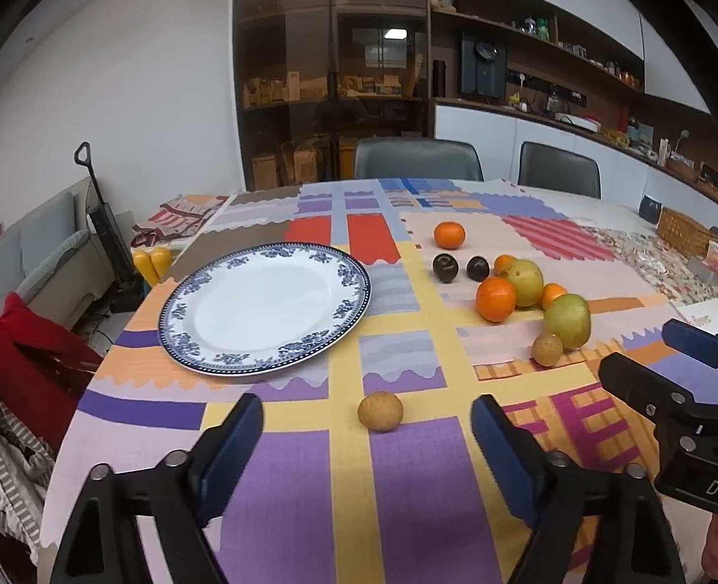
Query: How far does the camera sit from the small brown fruit seen at 380,410? Tell me briefly.
Result: About 0.169 m from the camera.
Query: Is the table seen at 400,474 nearer to the point the photo was taken from than the plate seen at 265,306? Write 1 for yes and 0 for no.
Result: 1
Query: Work out how far the spot at pixel 130,227 is from the camera's viewpoint. Tell me briefly.
Result: Looks like 1.530 m.
Query: Is the spot at pixel 275,307 nearer the camera than the spot at pixel 177,446 is? Write 1 for yes and 0 for no.
Result: 0
Query: Along the viewing direction, how far away is the spot at pixel 494,302? Tell me briefly.
Result: The camera is 0.244 m from the spot at pixel 494,302.
Query: Tell me the distance from the viewpoint to the spot at pixel 142,175. Tell me briefly.
Result: It's about 1.373 m away.
Query: Which of the two, the spot at pixel 249,482 or the spot at pixel 473,121, is further from the camera? Tell me briefly.
Result: That would be the spot at pixel 473,121.
